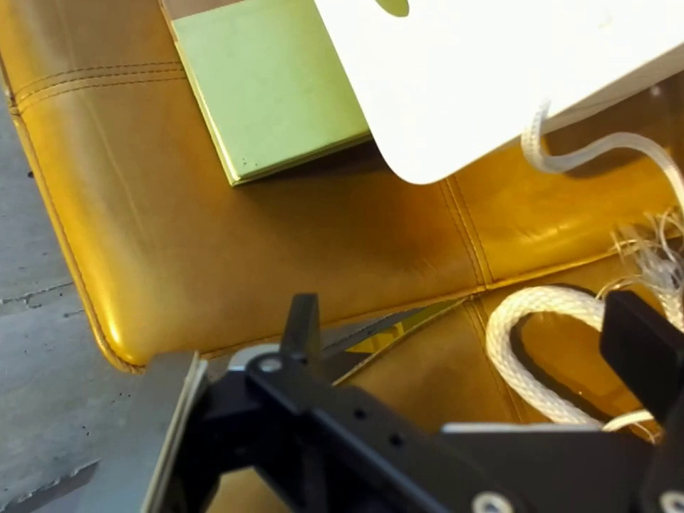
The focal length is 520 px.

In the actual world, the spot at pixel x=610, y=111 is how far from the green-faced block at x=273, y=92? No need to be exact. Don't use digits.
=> Twenty-one centimetres.
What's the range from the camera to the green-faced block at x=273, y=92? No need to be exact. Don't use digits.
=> Thirty-two centimetres.
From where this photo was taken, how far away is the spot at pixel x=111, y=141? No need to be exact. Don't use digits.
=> Thirty-two centimetres.
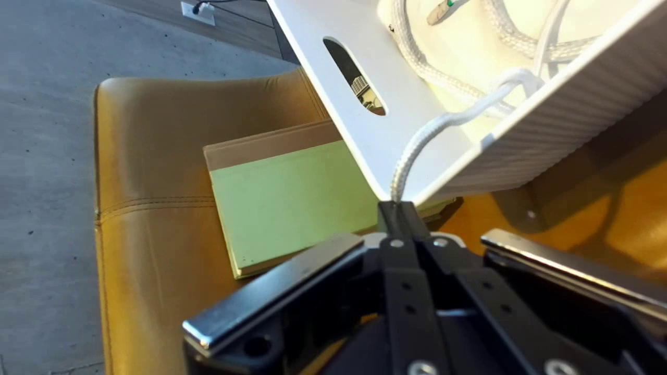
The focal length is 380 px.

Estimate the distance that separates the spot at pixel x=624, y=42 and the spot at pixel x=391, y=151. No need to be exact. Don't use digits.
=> Fifteen centimetres.
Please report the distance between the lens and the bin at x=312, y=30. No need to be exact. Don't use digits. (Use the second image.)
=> Thirty-three centimetres.
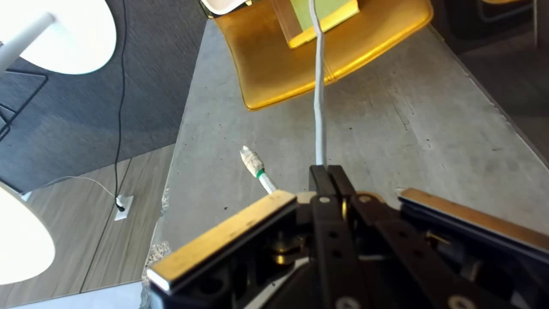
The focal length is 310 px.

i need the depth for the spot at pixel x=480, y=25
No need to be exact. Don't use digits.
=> One hundred forty-five centimetres.
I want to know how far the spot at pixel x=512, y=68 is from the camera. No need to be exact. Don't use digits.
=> One hundred thirty-six centimetres.
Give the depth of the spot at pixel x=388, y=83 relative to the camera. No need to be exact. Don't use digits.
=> Seventy centimetres.
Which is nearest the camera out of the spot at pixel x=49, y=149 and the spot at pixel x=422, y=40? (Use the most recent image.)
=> The spot at pixel x=422, y=40.
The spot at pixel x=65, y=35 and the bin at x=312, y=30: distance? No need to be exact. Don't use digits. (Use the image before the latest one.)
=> Forty-four centimetres.
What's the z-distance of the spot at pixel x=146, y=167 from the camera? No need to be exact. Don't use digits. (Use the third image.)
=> One hundred ninety centimetres.
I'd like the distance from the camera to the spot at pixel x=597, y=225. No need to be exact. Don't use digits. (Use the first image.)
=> Thirty-four centimetres.
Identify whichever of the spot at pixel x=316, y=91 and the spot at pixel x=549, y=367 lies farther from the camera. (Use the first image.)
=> The spot at pixel x=549, y=367.
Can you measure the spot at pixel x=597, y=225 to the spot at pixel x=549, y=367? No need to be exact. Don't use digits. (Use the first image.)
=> Eleven centimetres.
